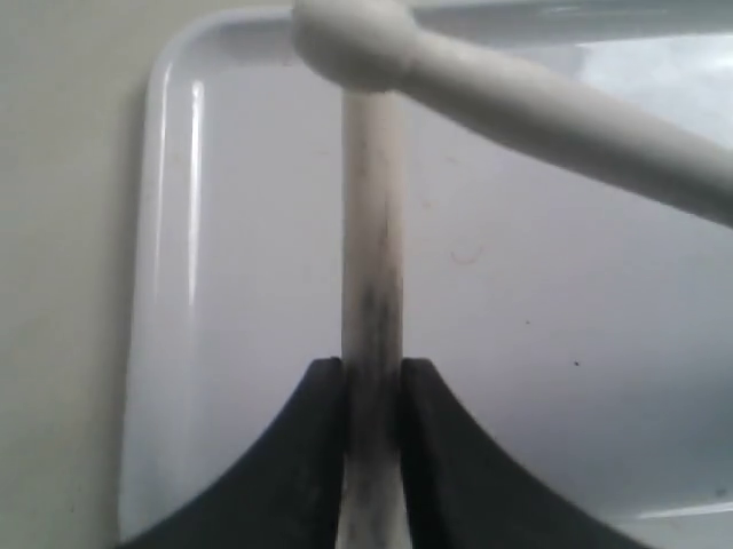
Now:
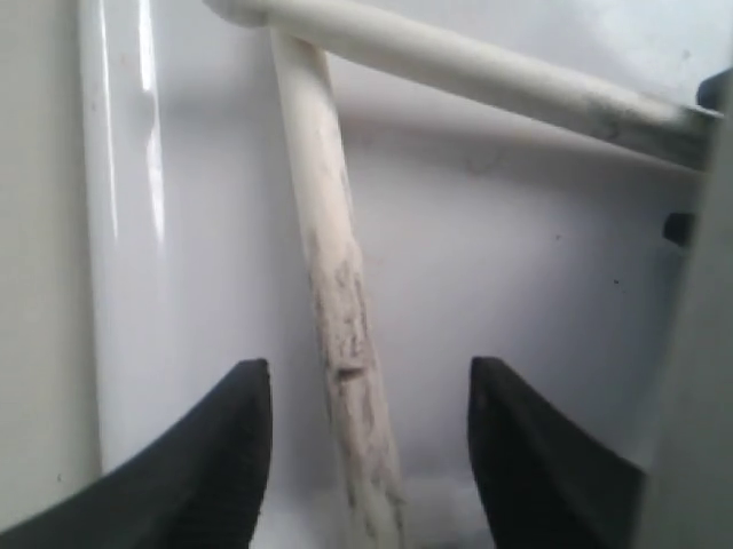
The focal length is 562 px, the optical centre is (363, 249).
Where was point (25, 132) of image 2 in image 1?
[92, 213]
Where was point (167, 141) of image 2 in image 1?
[207, 225]
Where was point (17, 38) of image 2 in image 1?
[92, 136]
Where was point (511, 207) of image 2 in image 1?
[490, 293]
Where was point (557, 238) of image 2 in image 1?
[528, 321]
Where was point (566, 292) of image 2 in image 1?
[535, 368]
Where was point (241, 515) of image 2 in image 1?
on the gripper
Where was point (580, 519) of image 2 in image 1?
on the gripper
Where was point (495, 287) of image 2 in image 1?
[474, 361]
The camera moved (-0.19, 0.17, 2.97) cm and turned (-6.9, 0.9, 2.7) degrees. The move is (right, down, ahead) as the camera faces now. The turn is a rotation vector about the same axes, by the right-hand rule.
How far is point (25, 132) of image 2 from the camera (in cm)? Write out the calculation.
Match in image 1: (92, 213)
Lens distortion: small
With the camera's turn undone = (92, 213) rotated by (6.9, -0.9, -2.7) degrees = (74, 157)
Shift in x = 74 - 25 = 49 px
Pixels from centre = 74 - 363 = -289 px
Depth = (focal length · move right - pixels from centre · move ahead) / shift = (562 · (-0.19) - (-289) · 2.97) / 49 = (-106.78 - (-858.33)) / 49 = 751.55 / 49 = 15.3 cm
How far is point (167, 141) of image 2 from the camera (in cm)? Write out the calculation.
Match in image 1: (207, 225)
Lens distortion: small
With the camera's turn undone = (207, 225) rotated by (6.9, -0.9, -2.7) degrees = (193, 164)
Shift in x = 193 - 167 = 26 px
Pixels from centre = 193 - 363 = -170 px
Depth = (focal length · move right - pixels from centre · move ahead) / shift = (562 · (-0.19) - (-170) · 2.97) / 26 = (-106.78 - (-504.9)) / 26 = 398.12 / 26 = 15.3 cm
